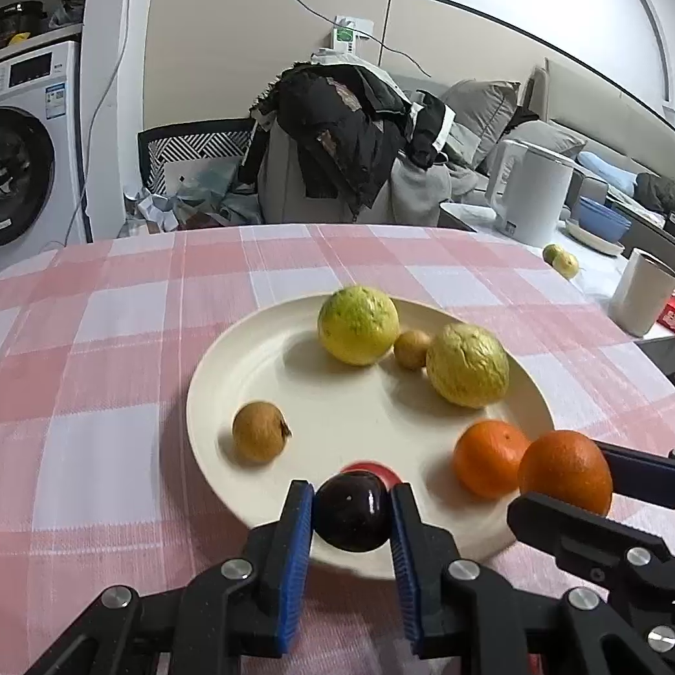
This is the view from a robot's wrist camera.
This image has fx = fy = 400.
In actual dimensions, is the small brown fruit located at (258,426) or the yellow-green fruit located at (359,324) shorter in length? The small brown fruit
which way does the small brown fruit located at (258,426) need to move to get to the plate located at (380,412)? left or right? Right
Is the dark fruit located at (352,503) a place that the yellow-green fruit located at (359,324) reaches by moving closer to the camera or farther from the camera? Closer
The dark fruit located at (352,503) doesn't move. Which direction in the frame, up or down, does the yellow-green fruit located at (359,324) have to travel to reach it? Down
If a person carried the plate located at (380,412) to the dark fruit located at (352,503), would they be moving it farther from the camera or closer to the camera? Closer
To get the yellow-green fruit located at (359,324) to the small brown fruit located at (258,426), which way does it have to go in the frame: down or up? Down
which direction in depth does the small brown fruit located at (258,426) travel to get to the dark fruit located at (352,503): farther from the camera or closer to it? Closer
